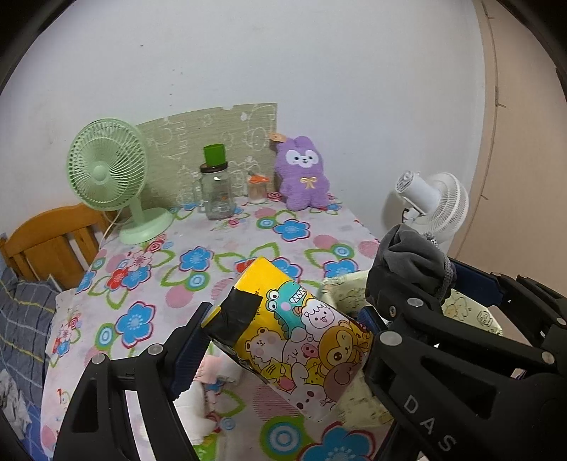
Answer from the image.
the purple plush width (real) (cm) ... 11.6
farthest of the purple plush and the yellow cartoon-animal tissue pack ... purple plush
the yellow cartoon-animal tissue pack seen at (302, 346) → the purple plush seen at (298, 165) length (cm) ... 52.5
